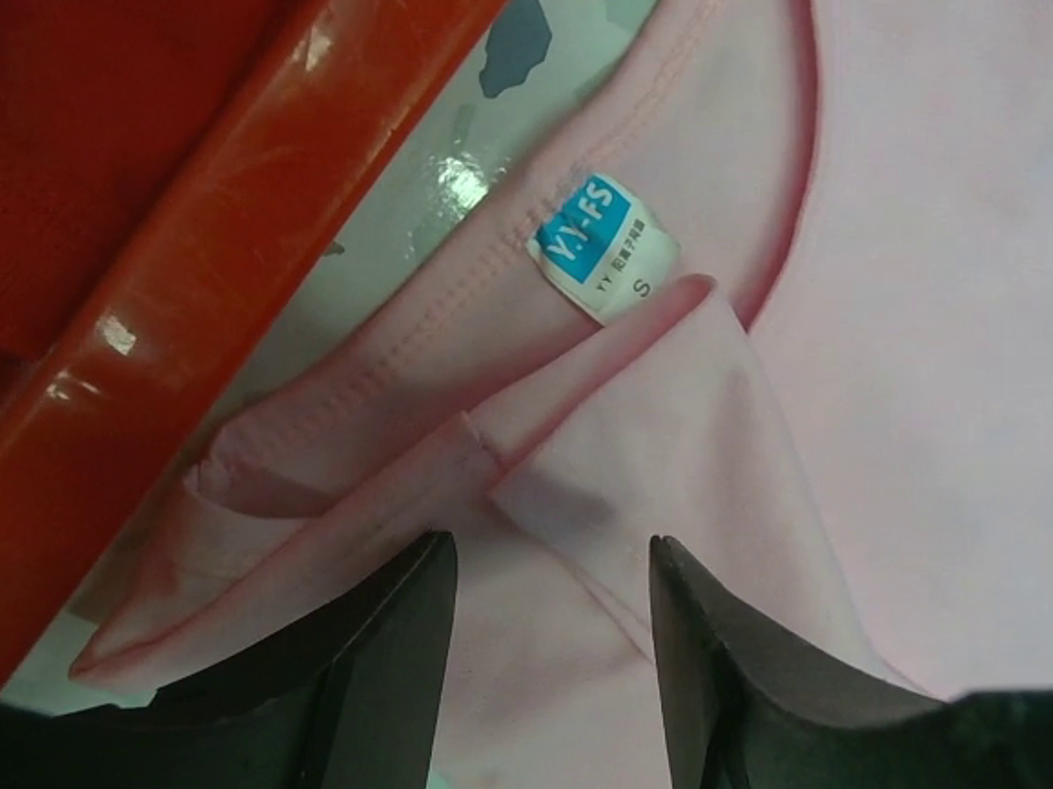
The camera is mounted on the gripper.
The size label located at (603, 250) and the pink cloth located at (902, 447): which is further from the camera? the pink cloth
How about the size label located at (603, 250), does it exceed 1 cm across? yes
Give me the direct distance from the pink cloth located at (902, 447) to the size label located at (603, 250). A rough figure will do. 0.11 m
